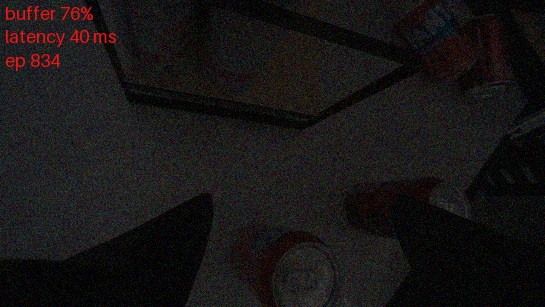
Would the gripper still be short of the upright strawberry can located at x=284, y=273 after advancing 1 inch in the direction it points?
Yes.
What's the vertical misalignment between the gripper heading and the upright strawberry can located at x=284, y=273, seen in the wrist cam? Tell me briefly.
Estimate: 3.2 inches down.
